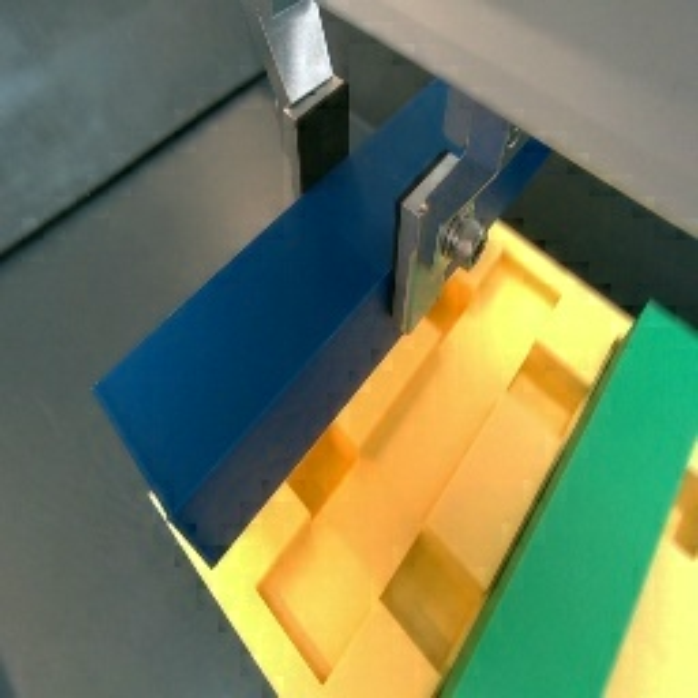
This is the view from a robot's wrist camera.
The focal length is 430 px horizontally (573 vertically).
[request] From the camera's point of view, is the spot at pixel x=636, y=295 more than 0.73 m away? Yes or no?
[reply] no
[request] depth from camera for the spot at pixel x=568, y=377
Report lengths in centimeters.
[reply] 23.1 cm
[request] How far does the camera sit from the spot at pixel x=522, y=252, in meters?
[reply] 0.262 m
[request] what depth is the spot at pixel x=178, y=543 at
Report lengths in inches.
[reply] 9.4 in
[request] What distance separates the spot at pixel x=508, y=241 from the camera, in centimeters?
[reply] 26.5 cm
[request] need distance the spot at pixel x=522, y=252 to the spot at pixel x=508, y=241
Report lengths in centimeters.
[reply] 1.0 cm
